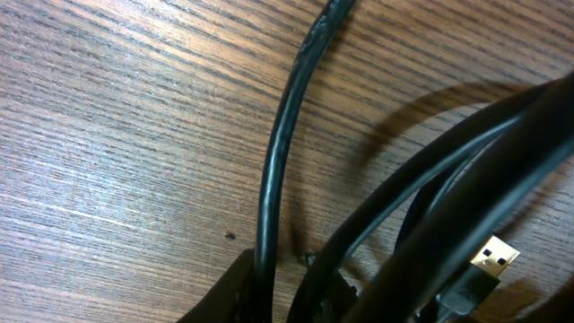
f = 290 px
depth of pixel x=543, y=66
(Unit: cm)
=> About 8.2 cm.
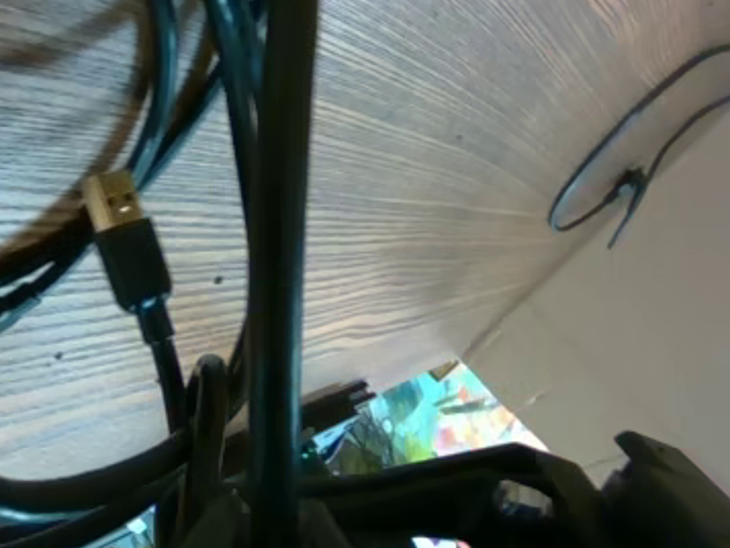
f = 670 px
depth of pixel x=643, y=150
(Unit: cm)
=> About 67.1 cm.
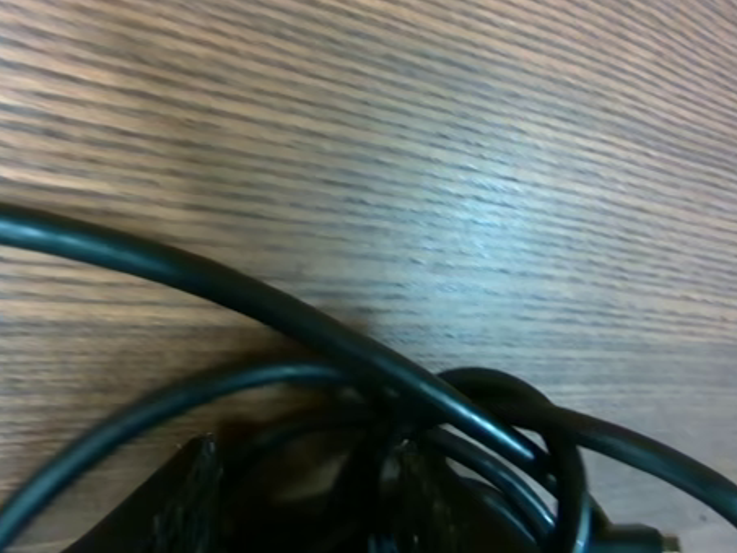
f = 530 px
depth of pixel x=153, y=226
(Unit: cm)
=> About 8.7 cm.
